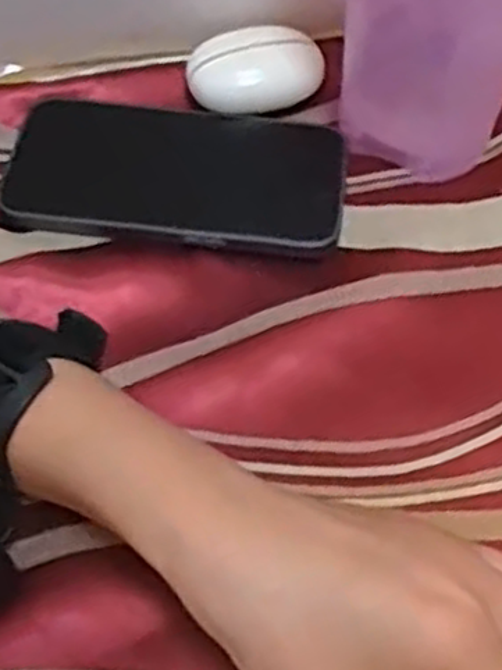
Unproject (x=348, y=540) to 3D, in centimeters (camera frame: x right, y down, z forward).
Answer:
(2.8, 5.9, 27.4)

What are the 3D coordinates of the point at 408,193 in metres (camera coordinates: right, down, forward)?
(0.071, -0.064, 0.424)

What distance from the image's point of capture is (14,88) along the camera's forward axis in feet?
1.455

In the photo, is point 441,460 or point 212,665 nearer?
point 212,665

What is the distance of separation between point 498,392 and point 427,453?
1.58 inches

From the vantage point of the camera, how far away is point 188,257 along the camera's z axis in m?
0.395

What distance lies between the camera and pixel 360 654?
0.260 metres

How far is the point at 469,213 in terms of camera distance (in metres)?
0.419

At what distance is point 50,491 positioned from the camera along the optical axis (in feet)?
0.942

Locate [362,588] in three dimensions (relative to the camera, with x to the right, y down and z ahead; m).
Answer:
(0.031, 0.071, 0.265)

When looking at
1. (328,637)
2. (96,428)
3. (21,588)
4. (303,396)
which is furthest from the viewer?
(303,396)

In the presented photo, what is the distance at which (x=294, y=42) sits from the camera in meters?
0.434

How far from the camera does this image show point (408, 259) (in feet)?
1.328

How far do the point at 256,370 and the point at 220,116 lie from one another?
5.13 inches

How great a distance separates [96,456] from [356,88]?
0.226 meters

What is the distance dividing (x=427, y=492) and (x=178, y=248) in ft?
0.467

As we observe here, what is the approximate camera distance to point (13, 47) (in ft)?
1.550

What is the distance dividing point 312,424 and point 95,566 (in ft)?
0.307

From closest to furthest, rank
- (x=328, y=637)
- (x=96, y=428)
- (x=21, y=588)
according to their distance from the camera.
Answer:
(x=328, y=637) → (x=96, y=428) → (x=21, y=588)

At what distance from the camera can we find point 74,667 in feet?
1.033

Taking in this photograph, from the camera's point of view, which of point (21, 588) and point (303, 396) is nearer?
point (21, 588)

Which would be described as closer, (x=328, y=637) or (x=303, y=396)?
(x=328, y=637)

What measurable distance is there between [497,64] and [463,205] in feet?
0.207
